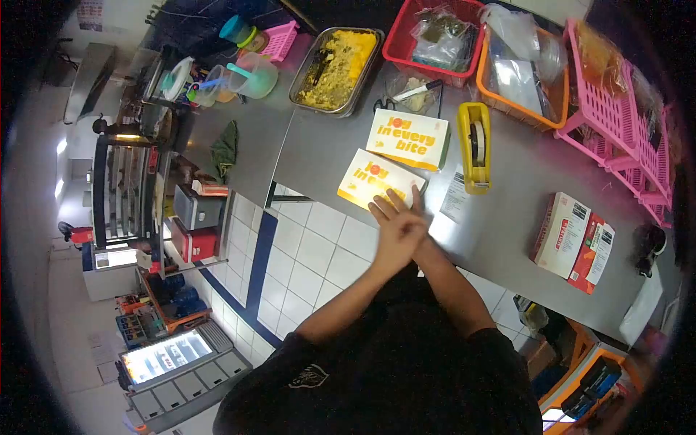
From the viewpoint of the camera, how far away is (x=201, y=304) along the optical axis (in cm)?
263.1

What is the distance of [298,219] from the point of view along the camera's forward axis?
66.70 inches

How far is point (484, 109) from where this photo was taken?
359mm

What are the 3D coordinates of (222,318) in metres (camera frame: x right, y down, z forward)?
(-1.669, 1.356, 2.378)

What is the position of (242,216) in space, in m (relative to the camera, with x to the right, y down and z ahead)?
(-0.985, 0.001, 1.913)

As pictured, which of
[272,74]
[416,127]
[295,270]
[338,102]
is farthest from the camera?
[295,270]

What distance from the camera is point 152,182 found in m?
1.237

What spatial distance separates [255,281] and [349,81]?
1985 mm

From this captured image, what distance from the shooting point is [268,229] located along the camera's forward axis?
1840mm

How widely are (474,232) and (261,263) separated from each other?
1.887 meters

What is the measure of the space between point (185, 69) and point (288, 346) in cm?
126.0

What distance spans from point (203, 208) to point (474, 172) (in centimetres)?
214.7

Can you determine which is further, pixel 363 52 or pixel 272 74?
pixel 272 74

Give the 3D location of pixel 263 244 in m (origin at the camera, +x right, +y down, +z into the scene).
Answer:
(-0.764, 0.256, 1.880)

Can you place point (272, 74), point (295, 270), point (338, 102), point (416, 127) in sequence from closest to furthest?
point (416, 127) → point (338, 102) → point (272, 74) → point (295, 270)

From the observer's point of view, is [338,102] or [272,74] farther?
[272,74]

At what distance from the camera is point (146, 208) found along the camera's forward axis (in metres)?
1.256

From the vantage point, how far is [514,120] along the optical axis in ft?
1.251

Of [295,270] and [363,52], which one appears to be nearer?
[363,52]

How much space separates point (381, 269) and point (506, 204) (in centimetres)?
33.5

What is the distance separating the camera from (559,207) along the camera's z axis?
324mm

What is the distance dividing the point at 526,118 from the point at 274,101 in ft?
2.739

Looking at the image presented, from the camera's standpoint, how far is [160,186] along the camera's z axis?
1260 millimetres
